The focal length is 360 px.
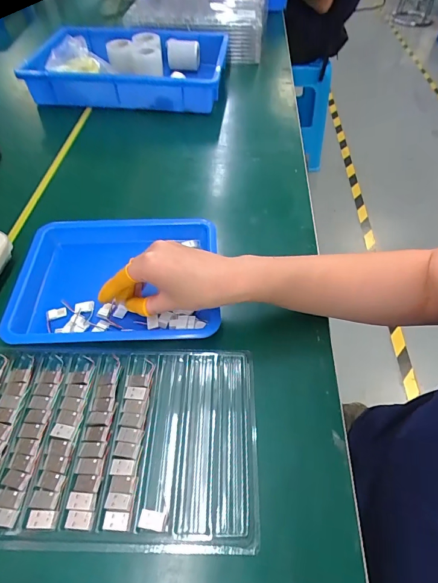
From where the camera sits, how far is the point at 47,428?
1.031ft

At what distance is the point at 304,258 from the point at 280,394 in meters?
0.137

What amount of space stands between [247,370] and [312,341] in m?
0.078

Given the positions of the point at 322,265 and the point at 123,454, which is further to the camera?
the point at 322,265

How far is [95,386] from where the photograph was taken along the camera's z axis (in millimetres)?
339

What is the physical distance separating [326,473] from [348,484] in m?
0.018

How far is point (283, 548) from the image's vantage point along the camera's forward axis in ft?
0.903

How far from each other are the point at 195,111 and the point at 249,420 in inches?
22.47

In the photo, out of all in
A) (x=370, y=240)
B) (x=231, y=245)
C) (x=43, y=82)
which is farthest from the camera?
(x=370, y=240)

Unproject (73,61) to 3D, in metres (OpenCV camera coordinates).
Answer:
(-0.273, -0.435, 0.687)

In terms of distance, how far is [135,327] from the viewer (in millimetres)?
383

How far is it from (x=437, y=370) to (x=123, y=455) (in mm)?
1127

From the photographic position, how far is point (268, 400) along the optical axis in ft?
1.176

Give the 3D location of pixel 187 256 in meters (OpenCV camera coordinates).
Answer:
(-0.029, -0.032, 0.338)

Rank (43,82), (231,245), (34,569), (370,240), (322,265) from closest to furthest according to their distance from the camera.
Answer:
(34,569)
(322,265)
(231,245)
(43,82)
(370,240)

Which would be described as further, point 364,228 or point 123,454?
point 364,228

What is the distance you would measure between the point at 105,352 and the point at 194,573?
0.196 metres

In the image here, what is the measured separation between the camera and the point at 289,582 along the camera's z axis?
0.260 meters

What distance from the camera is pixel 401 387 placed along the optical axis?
1154mm

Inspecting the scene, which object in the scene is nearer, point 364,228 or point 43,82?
point 43,82

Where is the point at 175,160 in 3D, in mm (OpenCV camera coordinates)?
(-69, -208, 579)

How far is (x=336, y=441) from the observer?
31.5 cm

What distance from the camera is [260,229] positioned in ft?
1.574
